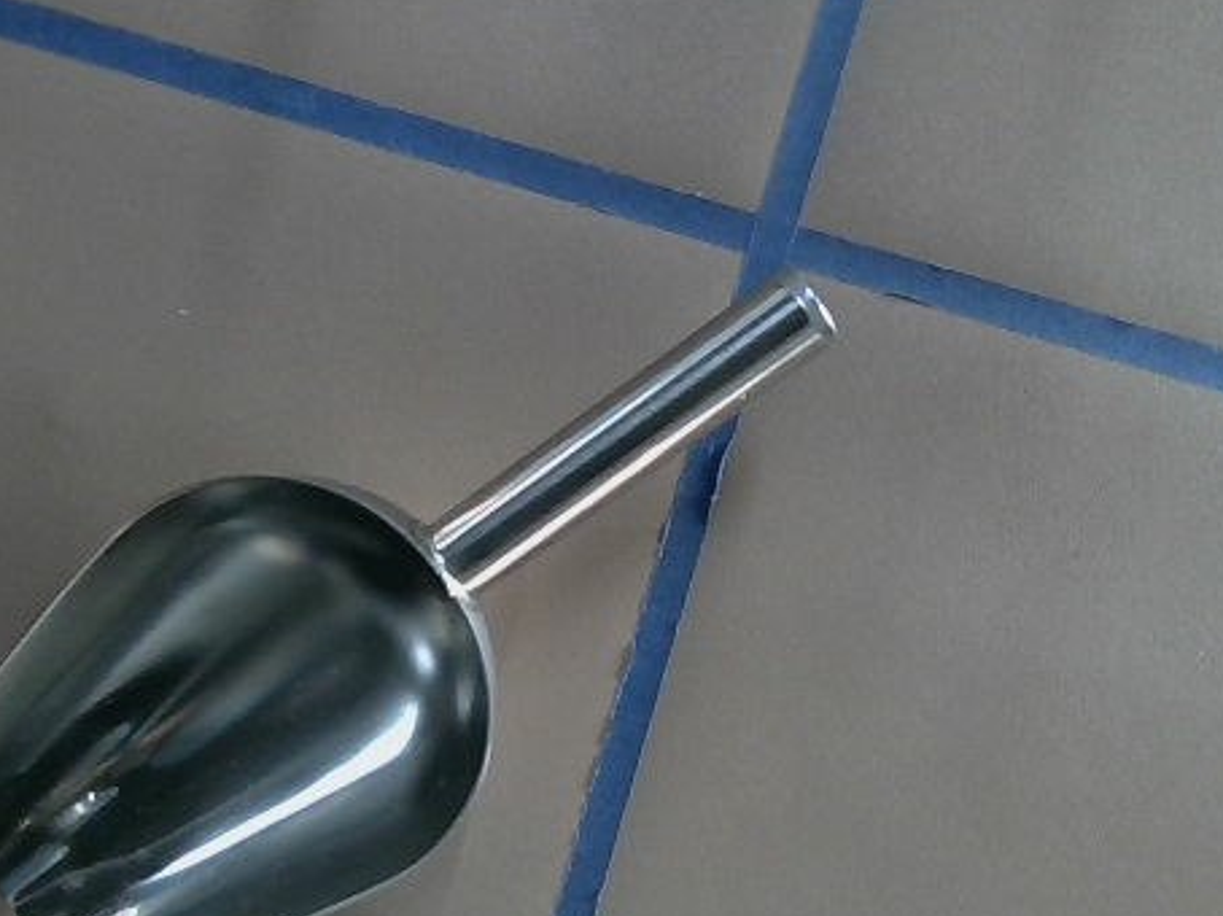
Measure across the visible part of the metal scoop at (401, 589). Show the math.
Real span ≈ 22.9 cm
Edge pixels: (10, 905), (784, 281)
Span in pixels = √((784 − 10)² + (905 − 281)²) = 994 px
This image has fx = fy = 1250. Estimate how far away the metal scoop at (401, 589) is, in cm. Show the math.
Distance from the camera = focal length × real span / span in pixels = 1250 × 22.9 / 994 = 28.8 cm
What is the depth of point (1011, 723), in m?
0.31
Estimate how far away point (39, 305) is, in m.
0.30
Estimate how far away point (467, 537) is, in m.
0.26
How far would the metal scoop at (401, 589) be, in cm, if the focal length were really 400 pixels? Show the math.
Distance from the camera = focal length × real span / span in pixels = 400 × 22.9 / 994 = 9.2 cm
